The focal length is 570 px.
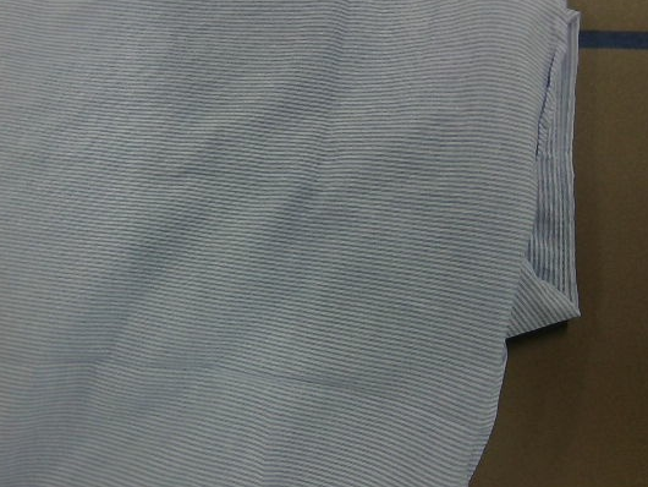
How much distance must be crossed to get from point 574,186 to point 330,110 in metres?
0.139

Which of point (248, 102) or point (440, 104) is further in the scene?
point (248, 102)

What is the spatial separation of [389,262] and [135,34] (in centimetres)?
21.5

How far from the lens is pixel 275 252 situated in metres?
0.315

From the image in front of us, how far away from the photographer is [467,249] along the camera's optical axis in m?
0.289

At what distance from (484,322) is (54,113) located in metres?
0.285

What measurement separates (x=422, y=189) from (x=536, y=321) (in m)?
0.087

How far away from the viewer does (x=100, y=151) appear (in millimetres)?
338

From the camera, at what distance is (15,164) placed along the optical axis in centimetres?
35.2

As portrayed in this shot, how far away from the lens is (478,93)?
303 millimetres

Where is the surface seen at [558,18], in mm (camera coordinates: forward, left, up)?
(307, -127, 122)

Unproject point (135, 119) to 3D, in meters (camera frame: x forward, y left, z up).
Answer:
(0.339, 0.115, 0.076)

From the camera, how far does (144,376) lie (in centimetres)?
31.5

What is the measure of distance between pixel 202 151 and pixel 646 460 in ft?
0.935

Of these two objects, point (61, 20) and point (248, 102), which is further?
point (61, 20)

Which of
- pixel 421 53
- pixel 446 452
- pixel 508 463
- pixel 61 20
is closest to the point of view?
pixel 446 452

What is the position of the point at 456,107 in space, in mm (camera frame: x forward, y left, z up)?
(301, -70, 72)

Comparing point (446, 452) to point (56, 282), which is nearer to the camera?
point (446, 452)

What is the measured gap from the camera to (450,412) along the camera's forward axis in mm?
276

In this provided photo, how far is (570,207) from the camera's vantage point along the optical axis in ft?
0.973

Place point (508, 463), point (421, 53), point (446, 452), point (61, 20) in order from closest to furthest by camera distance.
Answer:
point (446, 452) < point (508, 463) < point (421, 53) < point (61, 20)

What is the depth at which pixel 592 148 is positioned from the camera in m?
0.304

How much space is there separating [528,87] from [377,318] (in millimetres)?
145
